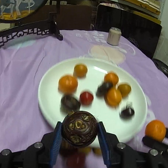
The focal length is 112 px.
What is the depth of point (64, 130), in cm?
11.0
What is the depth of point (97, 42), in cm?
51.9
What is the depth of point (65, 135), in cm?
10.8
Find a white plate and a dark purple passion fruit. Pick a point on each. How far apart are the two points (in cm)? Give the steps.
White plate: at (50, 75), depth ≈ 26.9 cm
Dark purple passion fruit: at (79, 128), depth ≈ 10.6 cm
Gap across the image ≈ 11.0 cm
Depth gap = 26.9 - 10.6 = 16.3 cm
Distance = sqrt(gap across the image^2 + depth gap^2) = sqrt(11.0^2 + 16.3^2) = 19.7 cm
